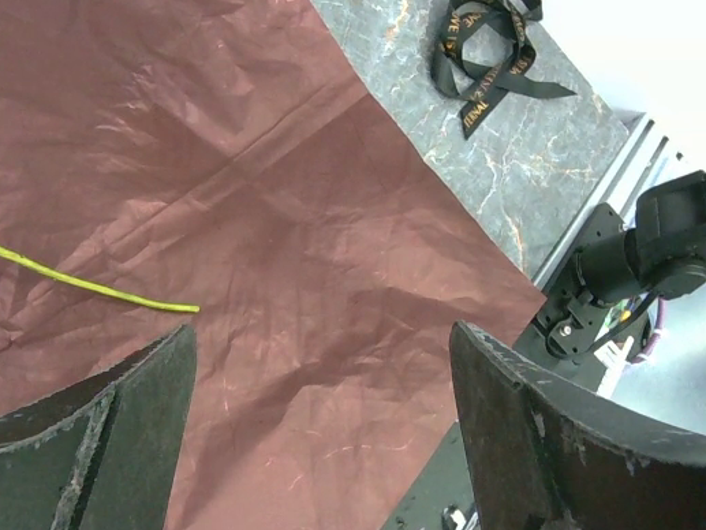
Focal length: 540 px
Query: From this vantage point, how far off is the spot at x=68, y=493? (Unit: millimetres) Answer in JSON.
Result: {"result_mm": 75}
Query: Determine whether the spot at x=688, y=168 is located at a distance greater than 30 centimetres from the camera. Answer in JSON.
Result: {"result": true}
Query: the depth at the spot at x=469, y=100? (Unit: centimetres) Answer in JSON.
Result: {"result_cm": 56.6}
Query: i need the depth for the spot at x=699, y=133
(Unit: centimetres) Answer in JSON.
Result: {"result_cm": 72.1}
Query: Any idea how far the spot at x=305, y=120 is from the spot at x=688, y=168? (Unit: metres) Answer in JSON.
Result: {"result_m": 0.577}
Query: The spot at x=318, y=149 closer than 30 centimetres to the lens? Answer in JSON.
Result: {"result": false}
